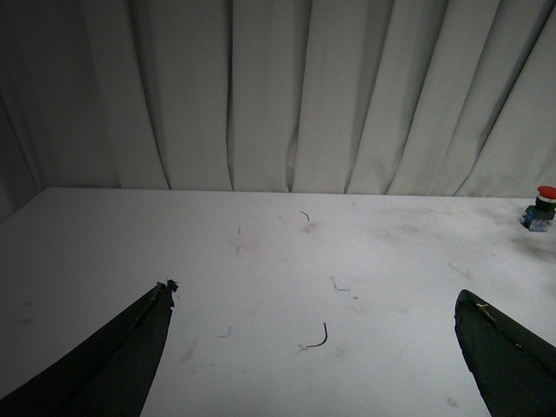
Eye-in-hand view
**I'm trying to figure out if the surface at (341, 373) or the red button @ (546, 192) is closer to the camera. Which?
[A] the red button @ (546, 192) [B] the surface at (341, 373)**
B

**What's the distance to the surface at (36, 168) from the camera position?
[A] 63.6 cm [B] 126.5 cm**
A

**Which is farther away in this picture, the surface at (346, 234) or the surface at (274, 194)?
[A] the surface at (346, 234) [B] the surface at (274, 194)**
B

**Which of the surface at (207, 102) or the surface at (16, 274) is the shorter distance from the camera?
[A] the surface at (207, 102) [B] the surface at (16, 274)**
B

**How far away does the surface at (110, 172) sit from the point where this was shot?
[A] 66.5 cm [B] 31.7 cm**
A

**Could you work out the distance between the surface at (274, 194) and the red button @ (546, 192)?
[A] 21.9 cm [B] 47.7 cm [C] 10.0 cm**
B

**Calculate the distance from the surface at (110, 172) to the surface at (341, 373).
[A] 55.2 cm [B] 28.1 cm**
A

